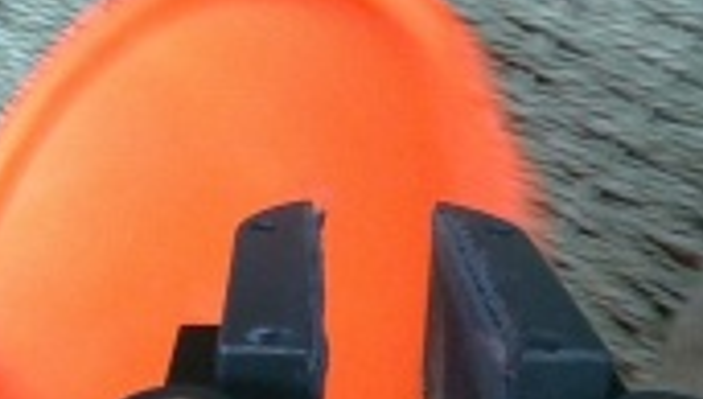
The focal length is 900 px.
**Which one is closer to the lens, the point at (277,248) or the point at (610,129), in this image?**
the point at (277,248)

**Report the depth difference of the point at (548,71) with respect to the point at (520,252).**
about 121mm

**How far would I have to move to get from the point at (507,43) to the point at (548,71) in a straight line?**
about 12mm

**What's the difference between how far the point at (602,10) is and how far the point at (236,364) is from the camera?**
about 142mm

